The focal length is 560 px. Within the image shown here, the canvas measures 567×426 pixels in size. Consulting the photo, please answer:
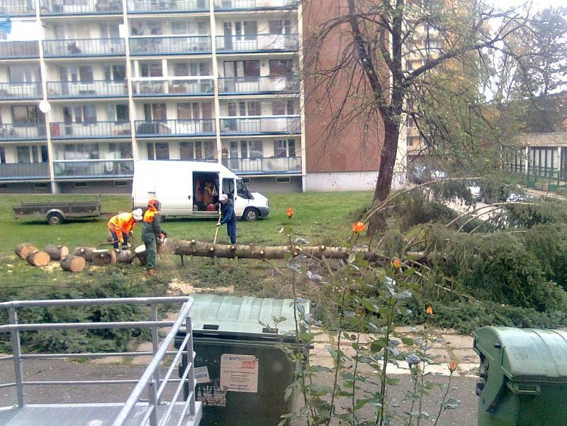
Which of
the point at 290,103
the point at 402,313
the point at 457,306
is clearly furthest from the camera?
the point at 290,103

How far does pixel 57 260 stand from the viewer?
41.7 ft

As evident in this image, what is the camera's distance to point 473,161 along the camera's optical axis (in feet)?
38.4

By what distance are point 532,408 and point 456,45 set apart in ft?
35.0

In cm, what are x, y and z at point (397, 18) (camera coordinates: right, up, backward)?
(250, 426, -1232)

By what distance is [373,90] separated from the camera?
1308 centimetres

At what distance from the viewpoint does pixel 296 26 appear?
17906 millimetres

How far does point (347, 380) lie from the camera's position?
3.23 m

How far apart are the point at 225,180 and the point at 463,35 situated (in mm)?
11598

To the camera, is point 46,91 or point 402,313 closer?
point 402,313

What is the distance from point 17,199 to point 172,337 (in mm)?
27769

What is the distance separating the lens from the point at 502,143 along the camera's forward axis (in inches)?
490

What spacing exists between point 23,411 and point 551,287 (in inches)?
291

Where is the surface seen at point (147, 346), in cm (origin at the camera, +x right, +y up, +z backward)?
(-166, -164, -688)

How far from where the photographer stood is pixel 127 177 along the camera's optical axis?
30.3m

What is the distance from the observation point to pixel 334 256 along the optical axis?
9.58 metres

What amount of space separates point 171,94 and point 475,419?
28132 mm

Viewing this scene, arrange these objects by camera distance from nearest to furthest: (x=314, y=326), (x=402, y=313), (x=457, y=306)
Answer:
(x=402, y=313) < (x=314, y=326) < (x=457, y=306)

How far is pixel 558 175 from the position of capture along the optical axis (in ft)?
53.1

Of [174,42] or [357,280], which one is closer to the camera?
[357,280]

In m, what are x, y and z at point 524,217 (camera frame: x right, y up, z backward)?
(3.97, -0.08, -9.23)

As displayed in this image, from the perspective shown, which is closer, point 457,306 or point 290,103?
point 457,306

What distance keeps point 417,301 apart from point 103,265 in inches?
272
